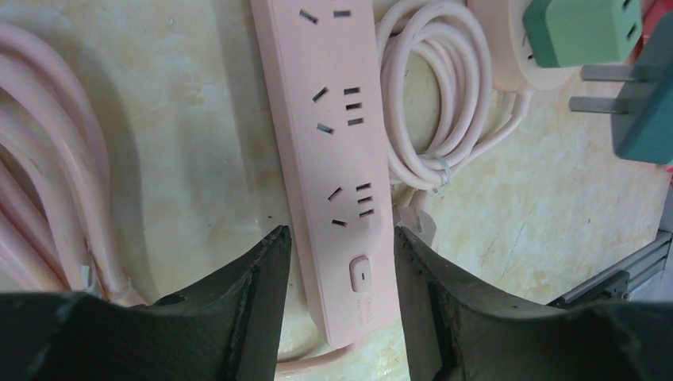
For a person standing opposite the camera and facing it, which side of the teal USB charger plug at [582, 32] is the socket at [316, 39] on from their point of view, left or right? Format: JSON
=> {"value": "right"}
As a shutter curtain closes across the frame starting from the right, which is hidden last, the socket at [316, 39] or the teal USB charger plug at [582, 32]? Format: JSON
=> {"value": "the socket"}
